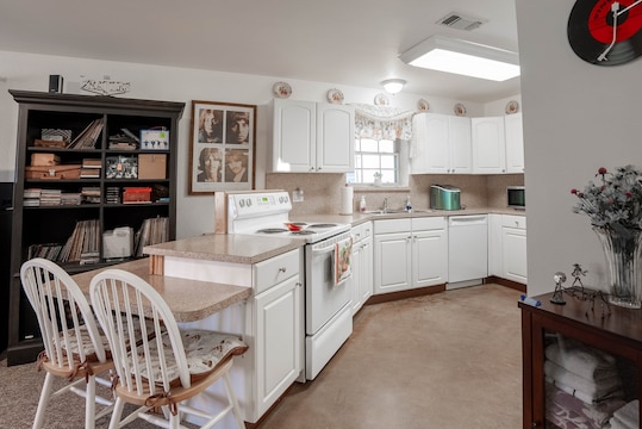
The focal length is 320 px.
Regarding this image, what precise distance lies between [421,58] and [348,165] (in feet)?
4.12

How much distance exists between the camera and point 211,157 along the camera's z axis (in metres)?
3.25

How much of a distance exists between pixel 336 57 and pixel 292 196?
4.84ft

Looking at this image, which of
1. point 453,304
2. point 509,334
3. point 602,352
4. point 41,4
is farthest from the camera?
point 453,304

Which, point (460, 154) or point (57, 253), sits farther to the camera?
point (460, 154)

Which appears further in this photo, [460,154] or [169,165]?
[460,154]

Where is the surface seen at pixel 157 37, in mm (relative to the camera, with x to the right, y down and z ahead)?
(-1278, -1395, 2533)

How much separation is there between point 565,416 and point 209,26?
293cm

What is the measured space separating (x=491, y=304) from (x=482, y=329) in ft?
2.29

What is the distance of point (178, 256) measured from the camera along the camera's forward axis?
1.71 meters

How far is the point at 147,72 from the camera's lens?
3.08 m

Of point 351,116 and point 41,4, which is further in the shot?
point 351,116

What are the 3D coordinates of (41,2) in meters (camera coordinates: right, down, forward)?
(-1.78, -1.36, 2.09)

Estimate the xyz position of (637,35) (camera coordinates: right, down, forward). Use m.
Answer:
(1.14, -0.64, 1.07)

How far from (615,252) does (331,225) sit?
1.84 m

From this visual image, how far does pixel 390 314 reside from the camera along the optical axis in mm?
3180

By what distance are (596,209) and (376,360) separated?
1.75 meters

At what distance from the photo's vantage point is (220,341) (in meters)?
1.53

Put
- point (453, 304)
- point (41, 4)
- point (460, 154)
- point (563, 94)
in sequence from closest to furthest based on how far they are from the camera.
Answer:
point (563, 94)
point (41, 4)
point (453, 304)
point (460, 154)

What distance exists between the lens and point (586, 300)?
111 centimetres

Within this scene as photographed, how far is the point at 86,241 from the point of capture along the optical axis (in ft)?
8.90

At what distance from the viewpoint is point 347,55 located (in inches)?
111

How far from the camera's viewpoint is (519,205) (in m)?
4.00
